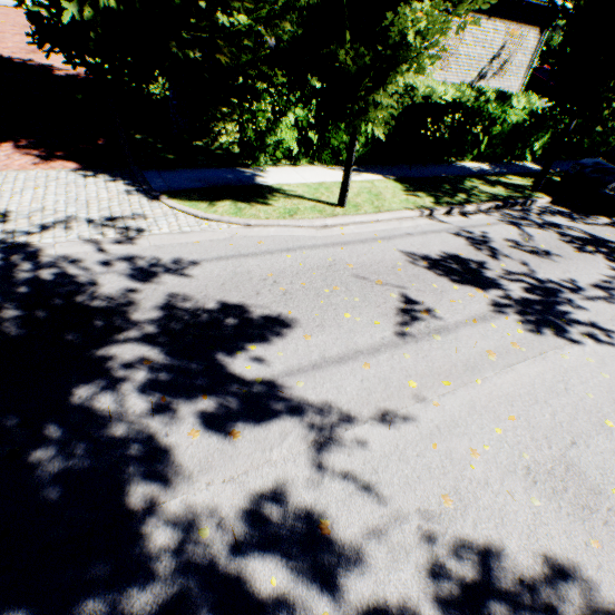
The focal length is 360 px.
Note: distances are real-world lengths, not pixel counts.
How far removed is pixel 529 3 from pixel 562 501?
18.0 meters

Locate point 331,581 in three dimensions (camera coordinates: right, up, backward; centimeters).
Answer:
(19, -213, -272)

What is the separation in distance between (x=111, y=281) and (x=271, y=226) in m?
3.13

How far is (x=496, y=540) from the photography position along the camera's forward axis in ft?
10.2

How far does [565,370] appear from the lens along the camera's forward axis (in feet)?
16.2

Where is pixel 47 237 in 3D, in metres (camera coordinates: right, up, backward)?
(-4.19, 1.12, -5.85)

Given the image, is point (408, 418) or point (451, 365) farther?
point (451, 365)

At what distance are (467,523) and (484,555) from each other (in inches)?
10.3

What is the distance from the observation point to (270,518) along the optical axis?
302 centimetres

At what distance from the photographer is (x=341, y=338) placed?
4898 millimetres

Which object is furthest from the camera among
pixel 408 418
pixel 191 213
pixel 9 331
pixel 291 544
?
pixel 191 213

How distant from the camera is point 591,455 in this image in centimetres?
391

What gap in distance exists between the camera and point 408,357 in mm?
4753

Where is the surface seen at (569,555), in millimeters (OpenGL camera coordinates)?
(2331, -2204, -3076)

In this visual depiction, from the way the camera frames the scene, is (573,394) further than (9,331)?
Yes

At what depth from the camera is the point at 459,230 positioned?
832 centimetres

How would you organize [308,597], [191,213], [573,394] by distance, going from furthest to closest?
[191,213]
[573,394]
[308,597]

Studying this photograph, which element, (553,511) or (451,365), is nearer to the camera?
(553,511)

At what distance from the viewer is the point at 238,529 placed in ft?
9.59

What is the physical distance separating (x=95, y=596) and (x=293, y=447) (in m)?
1.84

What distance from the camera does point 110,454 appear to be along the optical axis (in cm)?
328

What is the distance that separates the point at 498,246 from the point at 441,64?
1039 cm

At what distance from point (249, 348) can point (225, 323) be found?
0.56 meters
